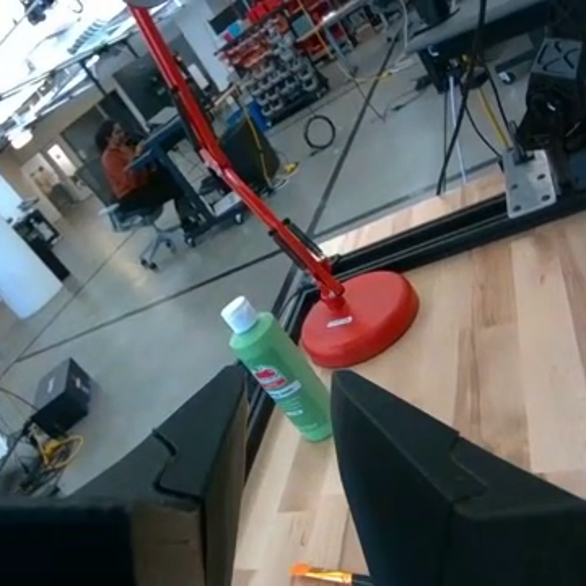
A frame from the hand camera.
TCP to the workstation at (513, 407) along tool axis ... 26.9 cm
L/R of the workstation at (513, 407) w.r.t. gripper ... right
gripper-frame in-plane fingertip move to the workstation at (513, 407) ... right: 20.8 cm, then down: 17.1 cm
